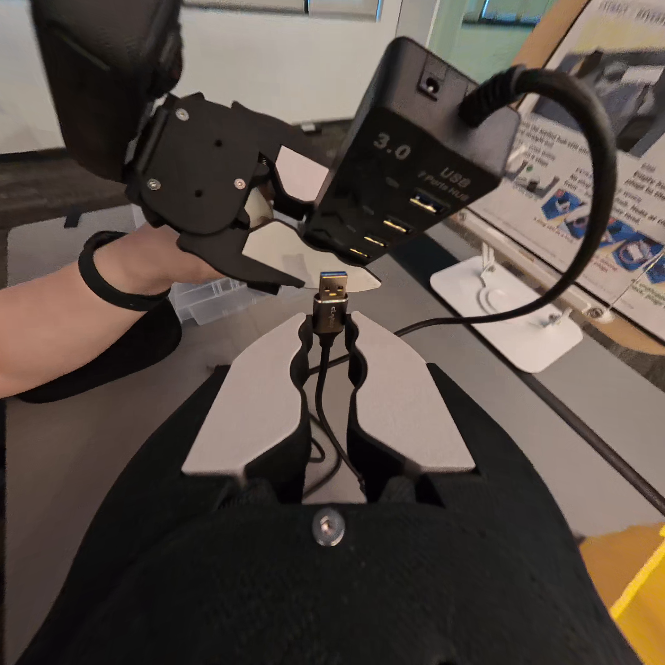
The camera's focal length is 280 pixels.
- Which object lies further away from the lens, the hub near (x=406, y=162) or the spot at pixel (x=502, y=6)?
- The spot at pixel (x=502, y=6).
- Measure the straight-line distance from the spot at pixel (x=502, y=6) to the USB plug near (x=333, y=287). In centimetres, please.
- 492.1 centimetres.
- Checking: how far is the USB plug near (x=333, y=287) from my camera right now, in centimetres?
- 13.0 centimetres.
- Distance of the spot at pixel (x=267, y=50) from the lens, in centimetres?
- 219.5 centimetres.
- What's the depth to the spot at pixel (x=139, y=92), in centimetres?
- 8.2 centimetres.
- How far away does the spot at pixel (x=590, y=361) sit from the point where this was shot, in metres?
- 0.431 metres.
